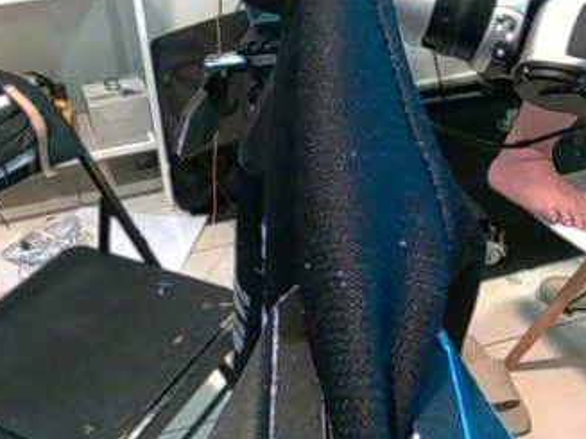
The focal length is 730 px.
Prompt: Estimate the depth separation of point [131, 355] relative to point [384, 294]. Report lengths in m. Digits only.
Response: 0.922

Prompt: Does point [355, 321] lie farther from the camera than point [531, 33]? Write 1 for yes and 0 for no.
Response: 0

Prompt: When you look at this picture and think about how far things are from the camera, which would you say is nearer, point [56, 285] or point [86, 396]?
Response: point [86, 396]

